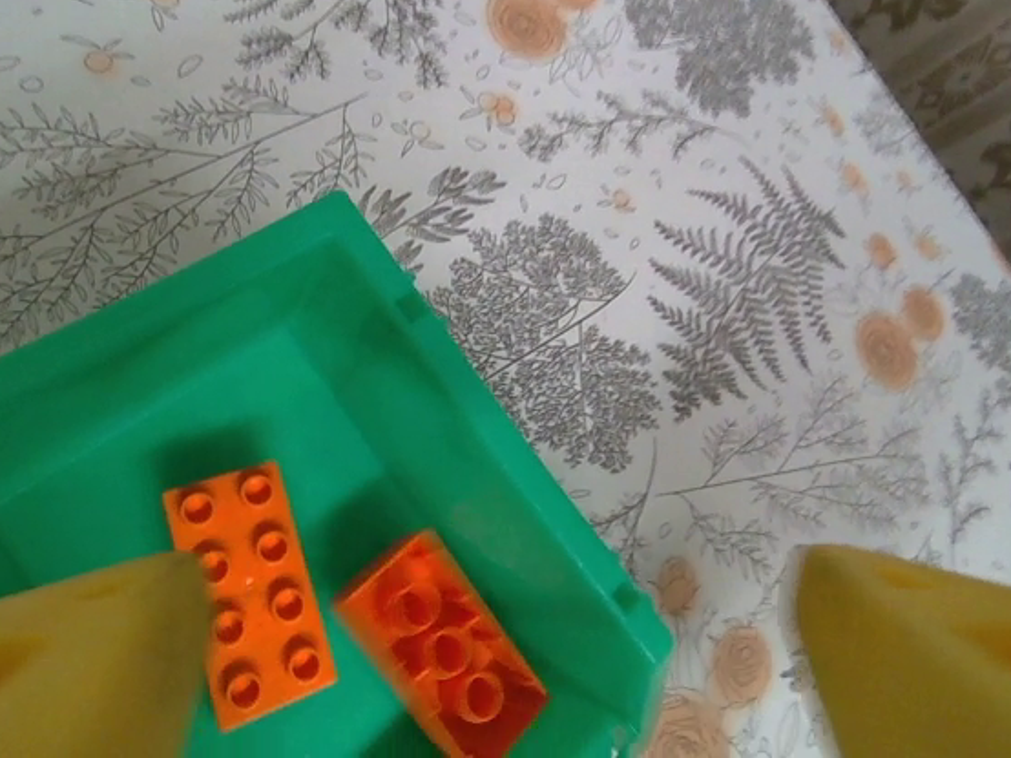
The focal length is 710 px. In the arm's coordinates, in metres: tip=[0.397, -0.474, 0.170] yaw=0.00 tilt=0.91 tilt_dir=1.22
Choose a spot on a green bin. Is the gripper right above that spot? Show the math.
Green bin: pixel (442, 375)
Spot straight below the gripper: (322, 594)
Offset right in the picture ≈ 0.015 m
Offset up in the picture ≈ 0.049 m
Picture right, in the arm's axes = (cos(yaw), sin(yaw)) = (cos(0.00), sin(0.00)) = (1.000, 0.000)
Picture up, in the arm's axes = (-sin(yaw), cos(yaw)) = (0.000, 1.000)
Move = offset right * picture right + offset up * picture up = 0.015 * (1.000, 0.000) + 0.049 * (0.000, 1.000) = (0.015, 0.049) m
Target = tip + move = (0.397, -0.474) + (0.015, 0.049) = (0.412, -0.425) m
Distance to move = sqrt(0.015^2 + 0.049^2) = 0.051 m
Lined up (within 0.02 m)? 0.051 >= 0.02, so no
